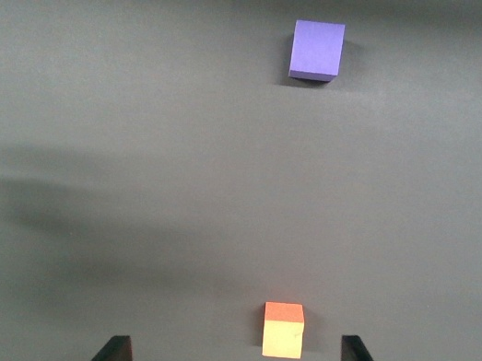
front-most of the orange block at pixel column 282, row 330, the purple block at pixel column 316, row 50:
The purple block
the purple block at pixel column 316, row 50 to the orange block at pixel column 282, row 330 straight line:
39.7 centimeters
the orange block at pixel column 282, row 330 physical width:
6.2 centimeters
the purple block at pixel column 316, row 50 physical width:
6.5 centimeters
